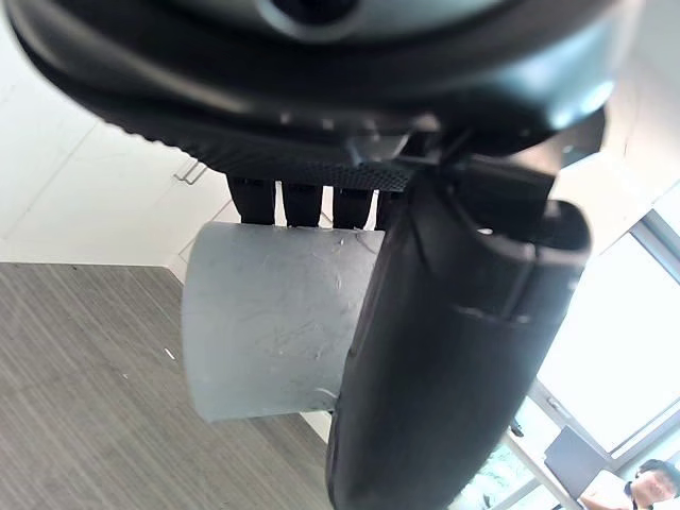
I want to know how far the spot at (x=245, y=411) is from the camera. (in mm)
97 mm
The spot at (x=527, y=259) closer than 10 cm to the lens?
Yep
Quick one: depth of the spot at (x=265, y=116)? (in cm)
4.8 cm
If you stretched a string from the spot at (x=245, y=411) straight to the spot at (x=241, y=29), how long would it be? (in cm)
9.5 cm
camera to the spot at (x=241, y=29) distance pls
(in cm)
4.2 cm
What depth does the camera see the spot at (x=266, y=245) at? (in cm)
10.4 cm
